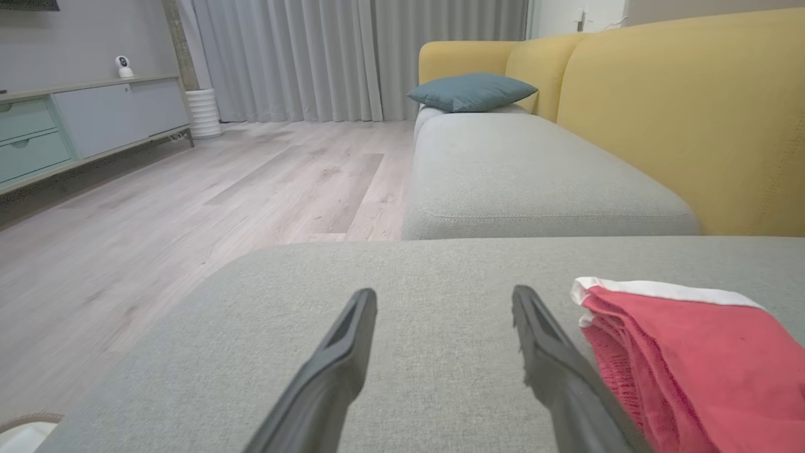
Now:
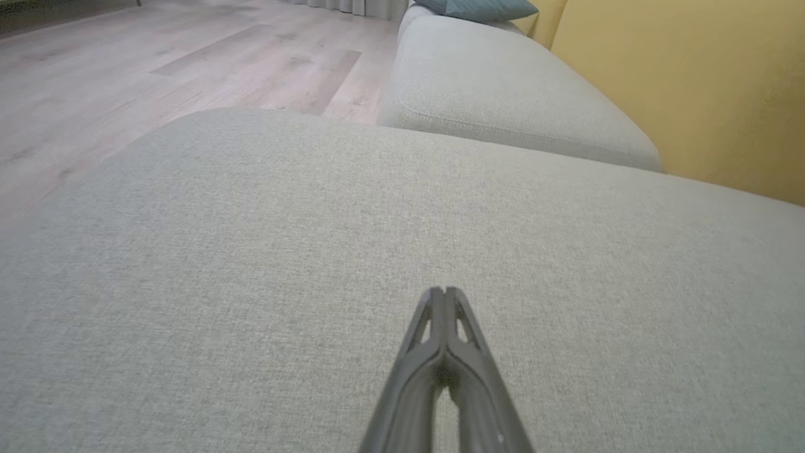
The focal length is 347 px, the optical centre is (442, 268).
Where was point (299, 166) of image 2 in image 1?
[331, 309]
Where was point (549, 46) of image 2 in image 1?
[555, 119]
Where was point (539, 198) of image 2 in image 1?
[573, 303]
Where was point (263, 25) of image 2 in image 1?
[297, 146]
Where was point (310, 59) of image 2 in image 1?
[340, 168]
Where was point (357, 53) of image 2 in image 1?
[380, 155]
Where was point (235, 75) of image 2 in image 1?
[276, 194]
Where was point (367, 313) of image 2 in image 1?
out of view
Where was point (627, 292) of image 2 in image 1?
hidden
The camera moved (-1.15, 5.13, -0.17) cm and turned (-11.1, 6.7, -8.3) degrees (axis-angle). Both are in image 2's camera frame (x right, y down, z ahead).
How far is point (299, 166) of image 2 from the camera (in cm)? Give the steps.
Match in image 1: (331, 309)
Lens distortion: small
Corrected for the turn = (331, 309) rotated by (11.1, -6.7, 8.3) degrees = (284, 222)
Shift in y = 222 - 166 = 56 px
Pixels from centre = 222 - 268 = -46 px
Depth = (focal length · move down - pixels from centre · move ahead) / shift = (347 · 5.13 - (-46) · (-0.17)) / 56 = (1780.11 - 7.82) / 56 = 1772.29 / 56 = 31.6 cm
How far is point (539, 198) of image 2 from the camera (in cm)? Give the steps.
Match in image 1: (573, 303)
Lens distortion: small
Corrected for the turn = (573, 303) rotated by (11.1, -6.7, 8.3) degrees = (527, 251)
Shift in y = 251 - 198 = 53 px
Pixels from centre = 251 - 268 = -17 px
Depth = (focal length · move down - pixels from centre · move ahead) / shift = (347 · 5.13 - (-17) · (-0.17)) / 53 = (1780.11 - 2.89) / 53 = 1777.22 / 53 = 33.5 cm
